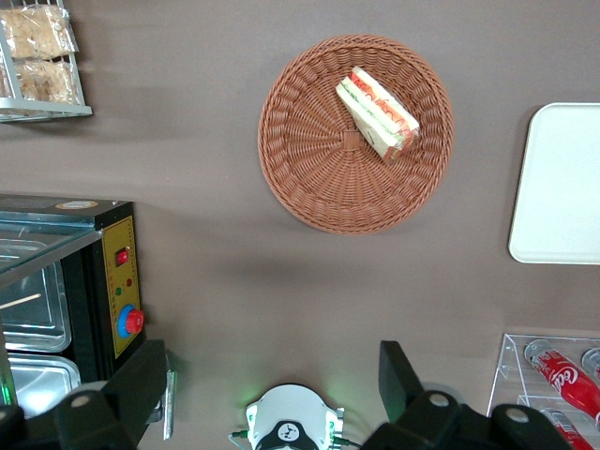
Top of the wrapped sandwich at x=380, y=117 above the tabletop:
13.1 cm
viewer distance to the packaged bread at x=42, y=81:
55.7 cm
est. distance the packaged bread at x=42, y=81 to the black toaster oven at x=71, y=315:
36.6 cm
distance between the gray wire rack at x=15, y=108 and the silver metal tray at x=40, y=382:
45.2 cm
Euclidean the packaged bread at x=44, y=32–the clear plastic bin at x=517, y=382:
101.1 cm
